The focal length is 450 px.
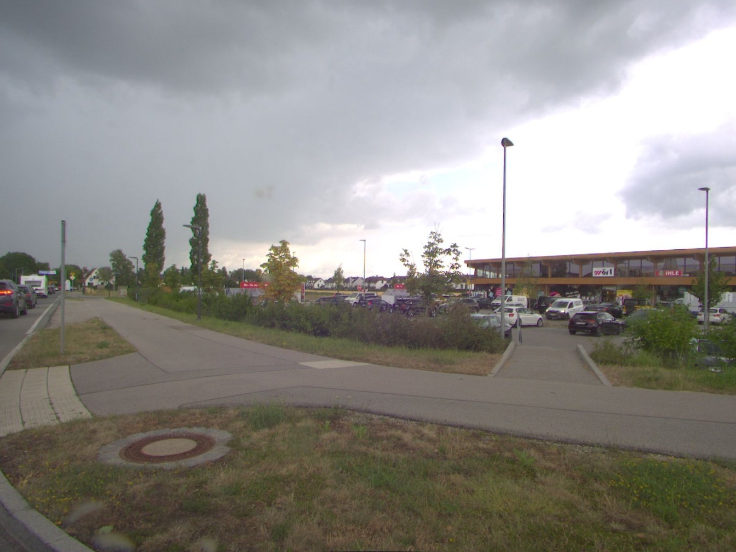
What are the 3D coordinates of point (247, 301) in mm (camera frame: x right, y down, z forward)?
(-8200, 1672, 30743)

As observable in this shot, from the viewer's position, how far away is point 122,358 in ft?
28.9

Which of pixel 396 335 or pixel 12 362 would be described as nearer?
pixel 12 362

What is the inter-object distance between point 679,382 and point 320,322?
12.3 metres

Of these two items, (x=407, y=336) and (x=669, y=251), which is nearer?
(x=407, y=336)

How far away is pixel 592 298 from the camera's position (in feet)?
214

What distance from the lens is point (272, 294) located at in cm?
2609

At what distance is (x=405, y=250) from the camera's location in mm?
15734

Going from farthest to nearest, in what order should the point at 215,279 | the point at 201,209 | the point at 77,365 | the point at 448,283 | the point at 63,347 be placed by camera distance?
the point at 201,209 > the point at 215,279 > the point at 448,283 > the point at 63,347 > the point at 77,365

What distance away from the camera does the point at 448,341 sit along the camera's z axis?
12.1 m

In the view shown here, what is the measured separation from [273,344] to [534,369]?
21.0 feet

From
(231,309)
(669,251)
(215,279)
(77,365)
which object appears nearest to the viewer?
(77,365)

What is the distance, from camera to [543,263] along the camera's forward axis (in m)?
78.9

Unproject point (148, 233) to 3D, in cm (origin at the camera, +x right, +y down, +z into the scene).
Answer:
(-3686, -685, 7660)

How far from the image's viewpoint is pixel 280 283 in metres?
25.7

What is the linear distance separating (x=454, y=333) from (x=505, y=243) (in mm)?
7038

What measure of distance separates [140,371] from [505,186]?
14750mm

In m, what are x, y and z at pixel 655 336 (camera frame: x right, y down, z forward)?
(7.61, 1.55, 11.84)

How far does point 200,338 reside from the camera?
1303cm

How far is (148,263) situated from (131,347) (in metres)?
71.3

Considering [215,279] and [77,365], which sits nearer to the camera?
[77,365]

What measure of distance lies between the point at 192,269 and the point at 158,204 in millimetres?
11647

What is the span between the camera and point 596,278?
64.2 meters
